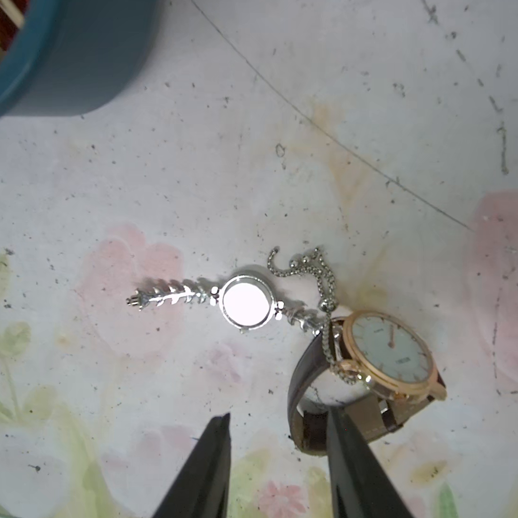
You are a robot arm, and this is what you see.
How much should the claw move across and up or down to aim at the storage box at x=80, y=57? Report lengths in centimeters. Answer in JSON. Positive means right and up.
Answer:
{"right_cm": -5.6, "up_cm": 9.3}
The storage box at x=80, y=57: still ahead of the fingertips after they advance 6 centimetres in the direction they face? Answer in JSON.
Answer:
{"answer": false}
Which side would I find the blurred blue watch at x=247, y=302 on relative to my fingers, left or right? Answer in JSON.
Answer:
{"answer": "left"}
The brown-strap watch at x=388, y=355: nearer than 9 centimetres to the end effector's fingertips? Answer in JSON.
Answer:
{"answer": true}
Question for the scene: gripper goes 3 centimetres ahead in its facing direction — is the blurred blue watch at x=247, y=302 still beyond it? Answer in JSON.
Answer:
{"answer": true}
